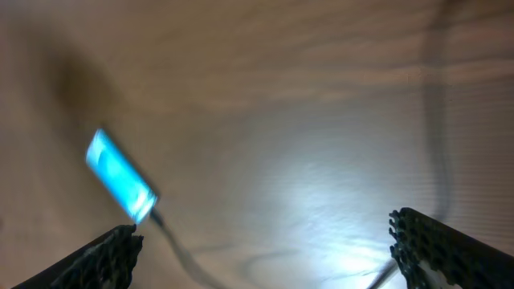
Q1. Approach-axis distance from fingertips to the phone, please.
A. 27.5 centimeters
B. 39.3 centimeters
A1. A

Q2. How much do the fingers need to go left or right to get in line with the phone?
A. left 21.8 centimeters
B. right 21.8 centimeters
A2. A

